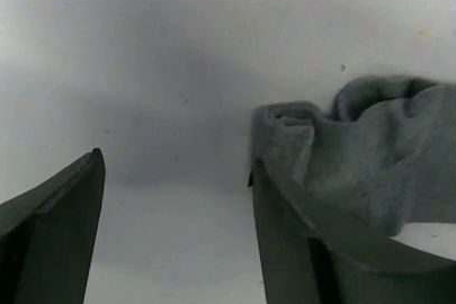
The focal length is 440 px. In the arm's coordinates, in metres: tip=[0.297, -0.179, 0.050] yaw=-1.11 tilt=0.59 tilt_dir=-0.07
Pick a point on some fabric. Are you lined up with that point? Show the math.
Fabric: at (408, 149)
Where the gripper would land: (149, 117)
Offset right in the picture ~ 0.134 m
Offset up in the picture ~ -0.030 m
Picture right, in the arm's axes = (cos(yaw), sin(yaw)) = (cos(-1.11), sin(-1.11)) = (0.445, -0.896)
Picture up, in the arm's axes = (-sin(yaw), cos(yaw)) = (0.896, 0.445)
Move = offset right * picture right + offset up * picture up = 0.134 * (0.445, -0.896) + (-0.030) * (0.896, 0.445) = (0.033, -0.133) m
New position = tip + move = (0.297, -0.179) + (0.033, -0.133) = (0.330, -0.312) m
Length of the move = sqrt(0.033**2 + (-0.133)**2) = 0.137 m
Lined up (within 0.02 m)? 0.137 >= 0.02, so no
